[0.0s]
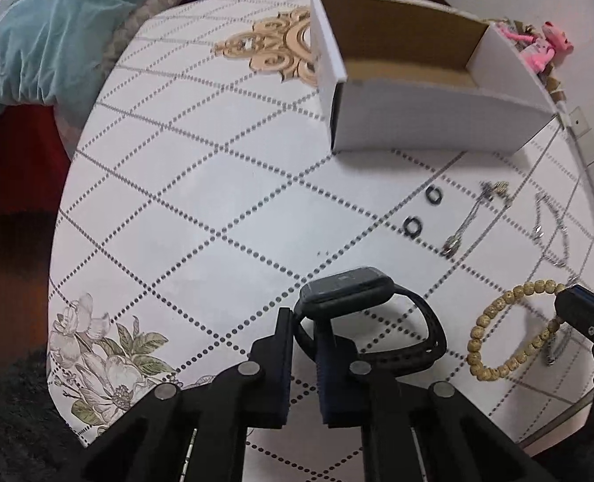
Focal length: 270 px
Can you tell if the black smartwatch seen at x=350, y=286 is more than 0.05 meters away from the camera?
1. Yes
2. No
1
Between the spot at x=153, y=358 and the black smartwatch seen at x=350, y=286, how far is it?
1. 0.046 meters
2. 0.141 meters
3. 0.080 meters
2
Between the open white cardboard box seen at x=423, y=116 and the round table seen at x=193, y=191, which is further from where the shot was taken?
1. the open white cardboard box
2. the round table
2
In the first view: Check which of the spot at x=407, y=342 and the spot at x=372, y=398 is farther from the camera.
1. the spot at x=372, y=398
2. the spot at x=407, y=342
2
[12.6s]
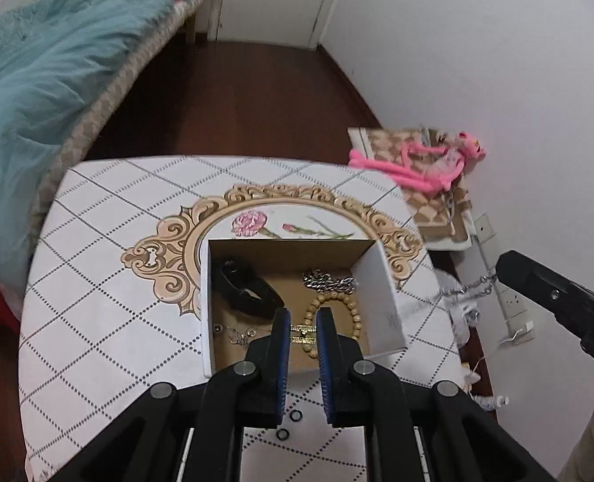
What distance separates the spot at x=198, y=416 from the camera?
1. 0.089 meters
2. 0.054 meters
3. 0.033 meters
2
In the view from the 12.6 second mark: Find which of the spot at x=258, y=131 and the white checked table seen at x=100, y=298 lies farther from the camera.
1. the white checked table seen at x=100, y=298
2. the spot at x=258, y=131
2
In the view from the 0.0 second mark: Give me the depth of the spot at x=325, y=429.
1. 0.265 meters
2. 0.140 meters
2
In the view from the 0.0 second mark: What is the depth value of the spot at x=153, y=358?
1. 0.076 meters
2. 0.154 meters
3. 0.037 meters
2
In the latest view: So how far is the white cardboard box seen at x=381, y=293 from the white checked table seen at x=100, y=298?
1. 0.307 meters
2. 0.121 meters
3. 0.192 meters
1
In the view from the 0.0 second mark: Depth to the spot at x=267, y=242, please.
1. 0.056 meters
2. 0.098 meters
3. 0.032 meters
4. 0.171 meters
4
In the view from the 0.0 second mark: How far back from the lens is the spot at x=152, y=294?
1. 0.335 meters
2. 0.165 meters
2
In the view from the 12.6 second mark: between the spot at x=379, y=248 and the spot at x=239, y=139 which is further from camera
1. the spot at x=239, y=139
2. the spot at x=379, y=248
1
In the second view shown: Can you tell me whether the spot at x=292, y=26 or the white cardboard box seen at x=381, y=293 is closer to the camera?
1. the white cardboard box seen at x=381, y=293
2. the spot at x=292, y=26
1
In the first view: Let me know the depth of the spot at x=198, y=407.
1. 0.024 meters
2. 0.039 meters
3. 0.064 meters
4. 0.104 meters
3
